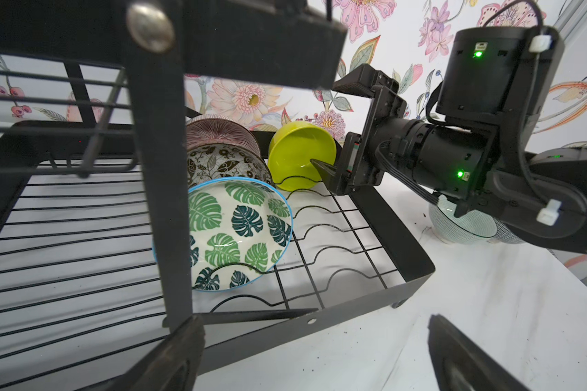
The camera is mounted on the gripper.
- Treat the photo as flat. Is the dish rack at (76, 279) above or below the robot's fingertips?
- The dish rack at (76, 279) appears above the robot's fingertips in the photo.
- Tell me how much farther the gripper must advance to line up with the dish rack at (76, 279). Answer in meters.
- The dish rack at (76, 279): 0.107 m.
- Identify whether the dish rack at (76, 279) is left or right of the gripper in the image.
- The answer is left.
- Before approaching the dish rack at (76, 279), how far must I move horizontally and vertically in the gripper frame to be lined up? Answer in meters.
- The gripper should go 0.226 m left and 0.076 m down.
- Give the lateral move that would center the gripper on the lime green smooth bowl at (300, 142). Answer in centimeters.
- Roughly 2.2 cm left.
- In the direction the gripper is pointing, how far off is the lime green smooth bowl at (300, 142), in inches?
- Around 12.5 in forward.
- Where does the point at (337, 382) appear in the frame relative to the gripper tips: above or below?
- The point at (337, 382) appears below the gripper tips in the frame.
